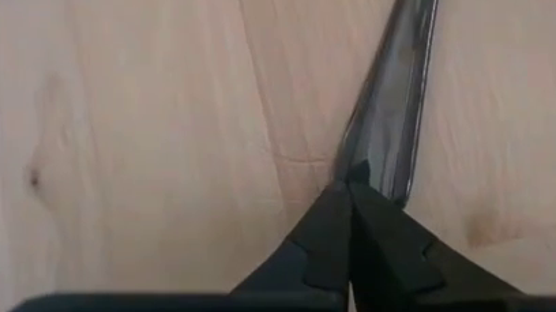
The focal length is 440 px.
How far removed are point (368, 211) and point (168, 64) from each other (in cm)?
7.4

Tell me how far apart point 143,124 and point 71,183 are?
0.03 m

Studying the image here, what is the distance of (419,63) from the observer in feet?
0.40

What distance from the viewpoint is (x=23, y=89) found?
0.13 metres

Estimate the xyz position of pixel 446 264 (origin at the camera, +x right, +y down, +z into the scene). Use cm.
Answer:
(2.5, 1.6, 6.6)

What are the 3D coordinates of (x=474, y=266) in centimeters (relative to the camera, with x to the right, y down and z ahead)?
(3.0, 1.7, 6.5)

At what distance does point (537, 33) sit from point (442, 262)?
93mm

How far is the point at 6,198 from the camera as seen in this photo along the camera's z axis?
0.411 ft

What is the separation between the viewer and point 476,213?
0.12m

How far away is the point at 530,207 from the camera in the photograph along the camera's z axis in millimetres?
118

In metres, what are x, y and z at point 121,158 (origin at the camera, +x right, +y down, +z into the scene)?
(-0.042, 0.001, 0.125)

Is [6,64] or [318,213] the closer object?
[318,213]

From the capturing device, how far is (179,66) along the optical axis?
12.7 centimetres

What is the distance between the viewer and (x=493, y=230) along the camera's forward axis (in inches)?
4.64

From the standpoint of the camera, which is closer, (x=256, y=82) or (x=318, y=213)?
(x=318, y=213)

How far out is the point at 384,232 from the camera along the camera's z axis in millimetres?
78

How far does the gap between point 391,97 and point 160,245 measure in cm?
7.5

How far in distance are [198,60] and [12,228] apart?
6.7 centimetres

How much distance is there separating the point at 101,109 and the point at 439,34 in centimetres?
9.9

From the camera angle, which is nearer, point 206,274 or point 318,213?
point 318,213

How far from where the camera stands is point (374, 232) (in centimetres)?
7.8
